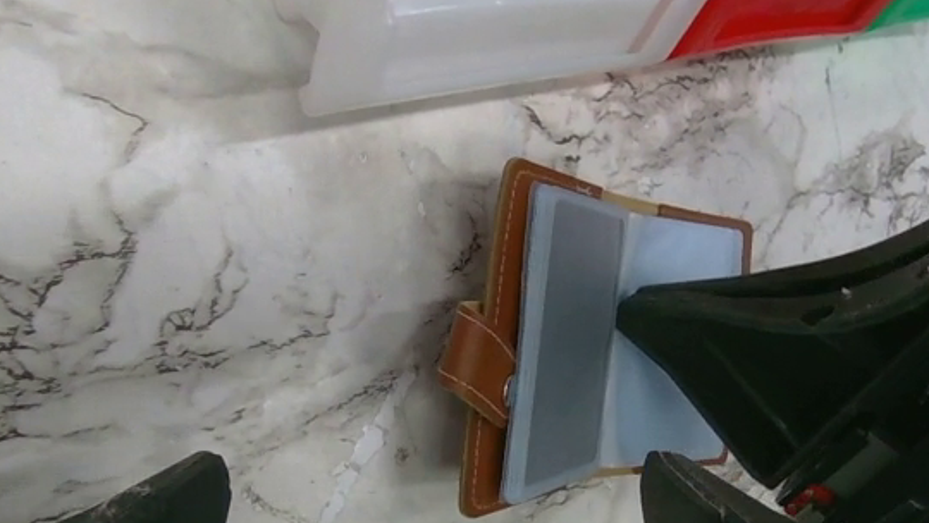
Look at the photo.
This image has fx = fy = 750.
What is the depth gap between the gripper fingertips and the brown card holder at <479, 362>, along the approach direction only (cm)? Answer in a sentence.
Along the tool axis, the brown card holder at <479, 362> sits beyond the tool tip by 5.9 cm.
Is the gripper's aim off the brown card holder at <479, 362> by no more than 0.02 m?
no
